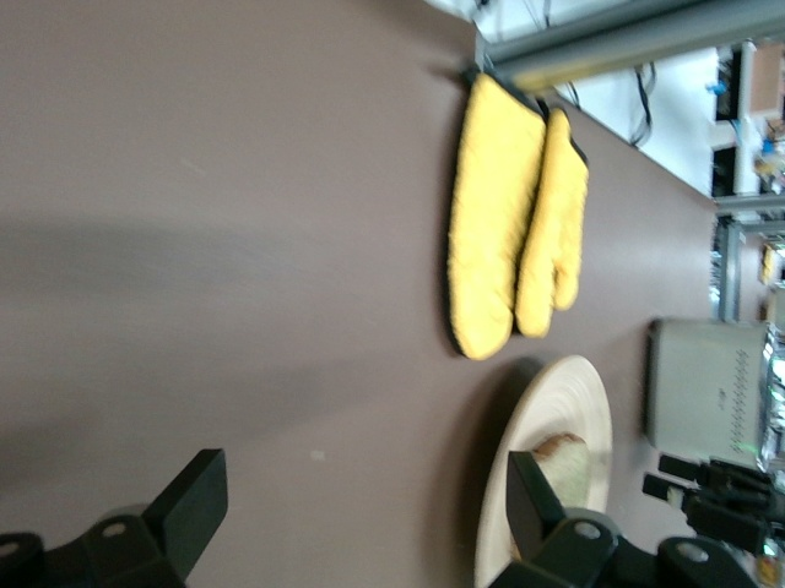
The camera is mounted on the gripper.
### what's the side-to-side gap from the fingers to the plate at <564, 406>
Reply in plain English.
Centering the tool tip on the plate at <564, 406> calls for a sideways translation of 19.6 cm to the right.

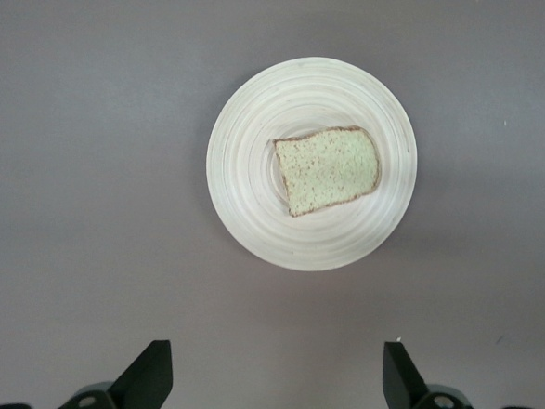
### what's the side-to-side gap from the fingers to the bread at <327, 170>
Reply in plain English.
Centering the tool tip on the bread at <327, 170> calls for a sideways translation of 4.9 cm to the right.

